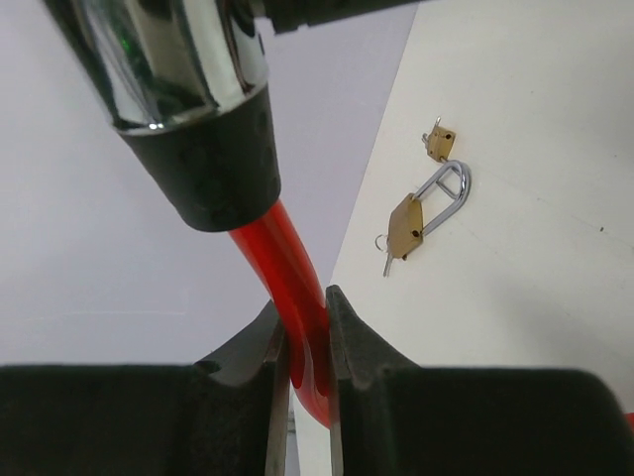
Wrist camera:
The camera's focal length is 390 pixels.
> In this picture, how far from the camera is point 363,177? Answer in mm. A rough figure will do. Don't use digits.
Five hundred ninety-eight millimetres
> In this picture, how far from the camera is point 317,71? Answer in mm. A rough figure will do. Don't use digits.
Five hundred twenty-four millimetres
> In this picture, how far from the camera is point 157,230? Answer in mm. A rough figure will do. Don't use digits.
Five hundred eighty-seven millimetres
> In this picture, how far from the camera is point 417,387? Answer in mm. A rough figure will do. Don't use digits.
Thirty-three millimetres
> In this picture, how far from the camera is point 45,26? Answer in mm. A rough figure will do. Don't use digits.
Four hundred fifty-four millimetres
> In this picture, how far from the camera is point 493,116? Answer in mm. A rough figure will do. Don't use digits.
Three hundred seven millimetres
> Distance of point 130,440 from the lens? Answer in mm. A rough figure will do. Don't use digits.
Thirty-one millimetres
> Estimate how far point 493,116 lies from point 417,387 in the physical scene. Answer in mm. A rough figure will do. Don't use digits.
Three hundred twenty-five millimetres
